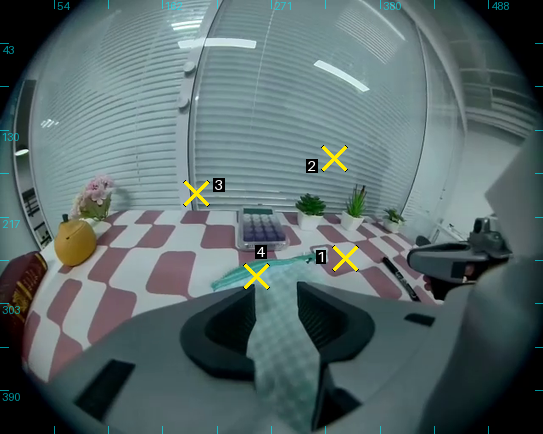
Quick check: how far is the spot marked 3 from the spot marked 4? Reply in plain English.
Just about 31.2 cm.
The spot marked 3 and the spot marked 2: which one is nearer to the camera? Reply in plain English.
The spot marked 3 is in front.
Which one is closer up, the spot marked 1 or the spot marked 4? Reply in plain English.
The spot marked 4 is closest.
